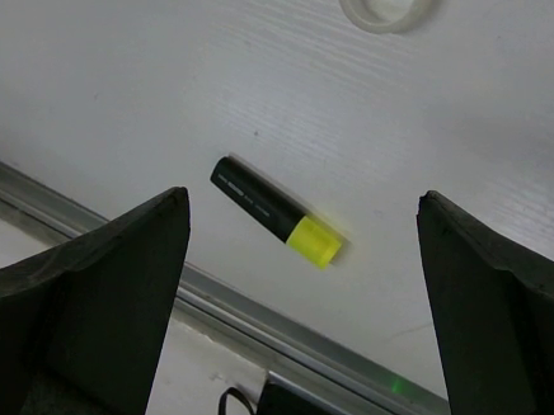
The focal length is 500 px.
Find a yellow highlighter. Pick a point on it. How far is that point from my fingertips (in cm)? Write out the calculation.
Where the fingertips would meet: at (301, 200), depth ≈ 14.9 cm
Yellow highlighter: at (272, 208), depth ≈ 34.5 cm
Forward = object depth − fingertip depth = 34.5 − 14.9 = 19.6 cm
Right of the fingertips ≈ -2.8 cm
Down from the fingertips ≈ 3.1 cm
Straight-line distance = √(forward² + right² + down²) = √(19.6² + (-2.8)² + 3.1²) = 20.0 cm
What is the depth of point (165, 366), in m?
0.46
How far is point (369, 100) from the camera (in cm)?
30.8
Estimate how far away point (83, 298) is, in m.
0.09
